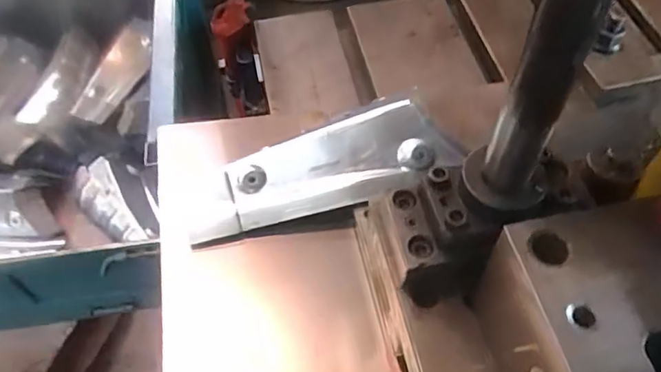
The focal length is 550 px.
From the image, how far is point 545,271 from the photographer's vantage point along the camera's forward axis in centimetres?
29.6

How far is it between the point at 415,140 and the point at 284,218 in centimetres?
16.3

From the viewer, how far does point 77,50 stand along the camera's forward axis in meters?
1.247

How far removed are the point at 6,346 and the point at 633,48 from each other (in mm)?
1901

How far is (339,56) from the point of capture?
0.760 meters

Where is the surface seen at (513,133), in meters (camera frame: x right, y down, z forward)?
(0.110, -0.032, 0.326)

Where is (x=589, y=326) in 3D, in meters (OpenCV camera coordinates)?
(0.132, 0.072, 0.278)

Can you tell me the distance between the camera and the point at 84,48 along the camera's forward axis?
1.241 meters

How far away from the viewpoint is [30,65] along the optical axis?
1.250 metres

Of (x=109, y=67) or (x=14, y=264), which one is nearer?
(x=14, y=264)

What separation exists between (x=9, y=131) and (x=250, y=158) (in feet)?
2.547

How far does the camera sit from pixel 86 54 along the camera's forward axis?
124.4 cm

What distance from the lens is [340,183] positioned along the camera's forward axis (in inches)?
23.05

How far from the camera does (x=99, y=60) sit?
1233 millimetres

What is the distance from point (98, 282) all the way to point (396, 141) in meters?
0.644

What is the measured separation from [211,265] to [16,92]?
0.866 metres

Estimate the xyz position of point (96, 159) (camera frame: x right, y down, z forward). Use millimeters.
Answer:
(-497, -56, 1157)

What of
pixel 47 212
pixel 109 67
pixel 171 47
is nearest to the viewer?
pixel 171 47

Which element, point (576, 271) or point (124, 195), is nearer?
point (576, 271)

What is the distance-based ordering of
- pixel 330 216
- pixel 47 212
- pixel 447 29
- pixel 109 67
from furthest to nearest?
1. pixel 109 67
2. pixel 47 212
3. pixel 447 29
4. pixel 330 216

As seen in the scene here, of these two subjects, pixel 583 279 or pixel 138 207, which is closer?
pixel 583 279

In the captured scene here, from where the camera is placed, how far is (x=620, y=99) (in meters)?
0.661

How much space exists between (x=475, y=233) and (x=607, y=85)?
0.385 m
